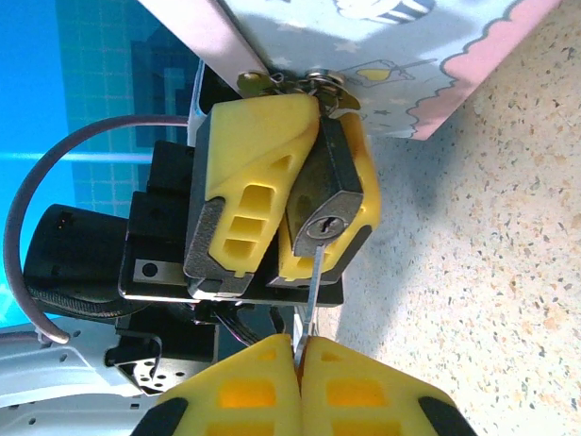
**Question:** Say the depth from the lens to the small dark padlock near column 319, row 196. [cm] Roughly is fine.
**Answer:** About 10 cm.

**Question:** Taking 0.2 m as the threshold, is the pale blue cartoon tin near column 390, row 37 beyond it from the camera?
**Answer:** No.

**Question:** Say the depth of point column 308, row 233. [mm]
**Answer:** About 105 mm.

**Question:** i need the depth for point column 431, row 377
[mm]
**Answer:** About 200 mm.

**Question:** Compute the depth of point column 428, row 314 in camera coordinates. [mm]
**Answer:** About 204 mm.

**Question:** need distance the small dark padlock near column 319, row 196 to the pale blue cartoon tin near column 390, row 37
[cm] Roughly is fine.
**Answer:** About 4 cm.

